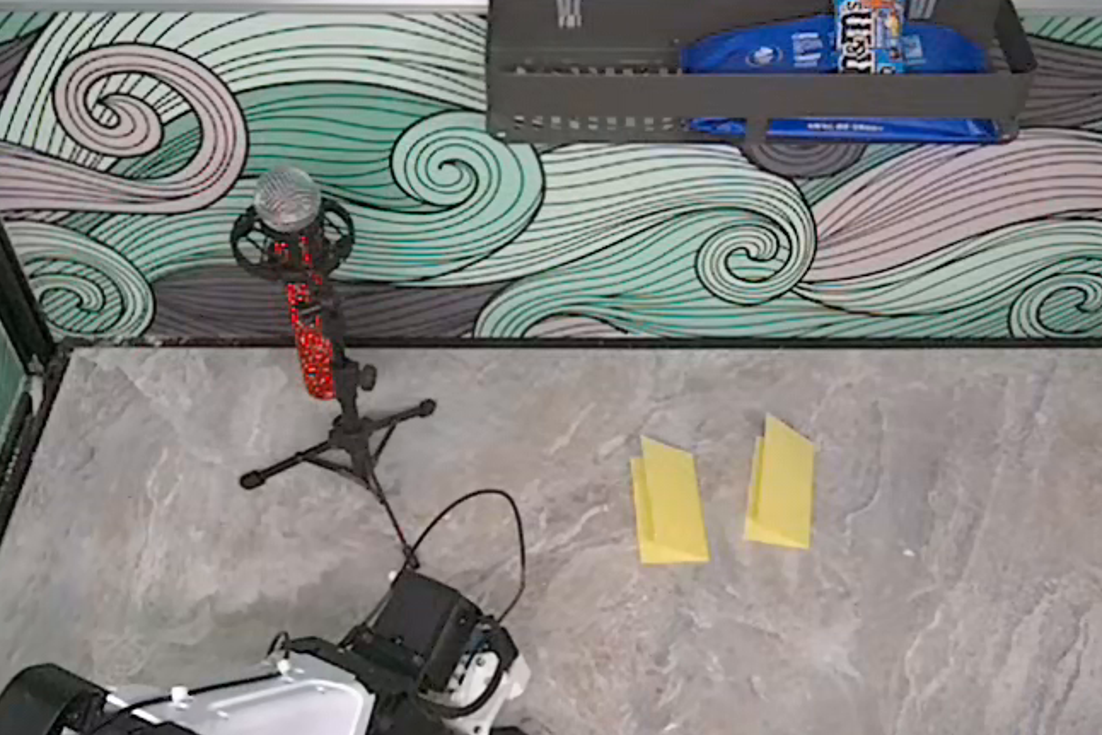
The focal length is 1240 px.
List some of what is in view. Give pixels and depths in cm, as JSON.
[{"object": "black tripod mic stand", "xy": [307, 237], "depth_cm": 97.9}]
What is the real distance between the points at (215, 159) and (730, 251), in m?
0.490
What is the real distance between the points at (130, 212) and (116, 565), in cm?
33.8
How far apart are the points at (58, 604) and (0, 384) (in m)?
0.297
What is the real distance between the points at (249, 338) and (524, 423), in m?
0.312
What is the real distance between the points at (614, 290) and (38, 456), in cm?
56.7
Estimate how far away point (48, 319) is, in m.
1.252
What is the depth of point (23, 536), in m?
1.089
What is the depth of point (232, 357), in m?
1.241
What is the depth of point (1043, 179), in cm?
112.8
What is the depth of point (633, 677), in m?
1.001
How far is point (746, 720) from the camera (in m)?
0.974
